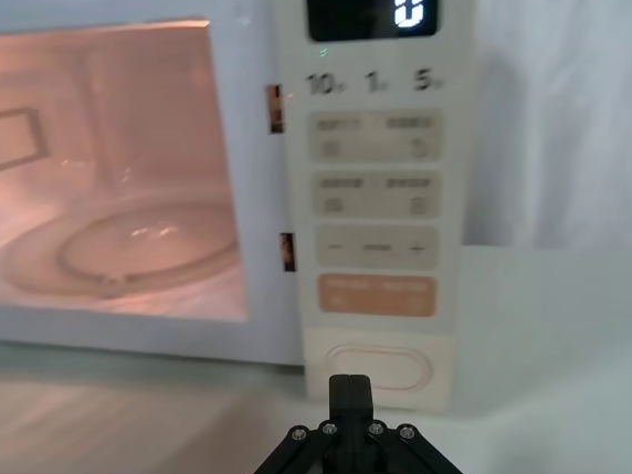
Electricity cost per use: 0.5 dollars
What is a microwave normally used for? It is used to heat or cook food.
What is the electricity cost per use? 0.5 dollars
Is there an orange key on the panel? Yes, there is.
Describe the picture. A gripper is in front of a white microwave with its door open, its lit interior showing and a control panel on the right.
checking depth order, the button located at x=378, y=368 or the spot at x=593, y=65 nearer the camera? the button located at x=378, y=368
